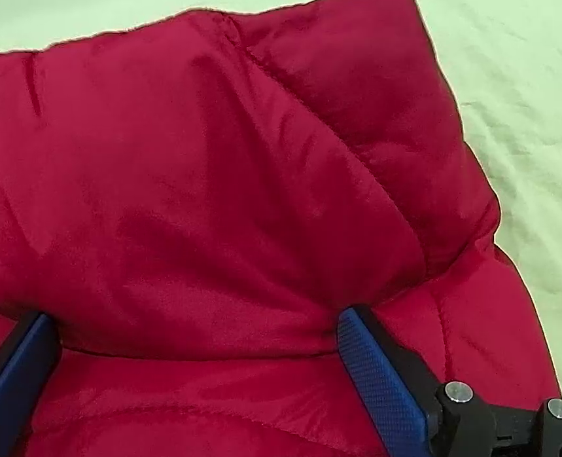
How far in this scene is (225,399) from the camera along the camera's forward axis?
9.8 centimetres

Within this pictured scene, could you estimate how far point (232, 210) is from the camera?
10.0 cm

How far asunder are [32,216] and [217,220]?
1.97 inches

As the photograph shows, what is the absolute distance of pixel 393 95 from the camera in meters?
0.105

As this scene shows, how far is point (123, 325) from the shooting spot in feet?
0.324

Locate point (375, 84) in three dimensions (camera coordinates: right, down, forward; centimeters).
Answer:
(2.7, -3.8, 10.3)

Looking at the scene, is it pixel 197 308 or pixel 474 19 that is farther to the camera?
pixel 474 19

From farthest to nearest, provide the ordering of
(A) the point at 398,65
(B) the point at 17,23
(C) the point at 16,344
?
(B) the point at 17,23 > (A) the point at 398,65 > (C) the point at 16,344

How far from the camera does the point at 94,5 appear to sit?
256 mm

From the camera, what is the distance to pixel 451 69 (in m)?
0.195

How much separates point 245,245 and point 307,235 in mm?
16

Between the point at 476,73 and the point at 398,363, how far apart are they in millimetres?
173

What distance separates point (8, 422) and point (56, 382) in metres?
0.028

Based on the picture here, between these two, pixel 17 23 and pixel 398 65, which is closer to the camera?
pixel 398 65

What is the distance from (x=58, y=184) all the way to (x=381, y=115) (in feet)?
0.291

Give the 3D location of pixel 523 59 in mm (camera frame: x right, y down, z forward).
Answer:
(147, -91, 189)

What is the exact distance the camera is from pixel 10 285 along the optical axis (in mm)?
93

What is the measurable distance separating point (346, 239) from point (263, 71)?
0.049m

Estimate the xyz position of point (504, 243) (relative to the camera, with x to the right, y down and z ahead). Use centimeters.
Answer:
(9.7, 0.8, 15.4)

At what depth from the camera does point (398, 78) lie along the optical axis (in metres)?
0.104

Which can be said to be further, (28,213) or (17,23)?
(17,23)

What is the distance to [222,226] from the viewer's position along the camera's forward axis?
0.100m

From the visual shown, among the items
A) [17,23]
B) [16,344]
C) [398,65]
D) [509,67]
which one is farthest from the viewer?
[17,23]
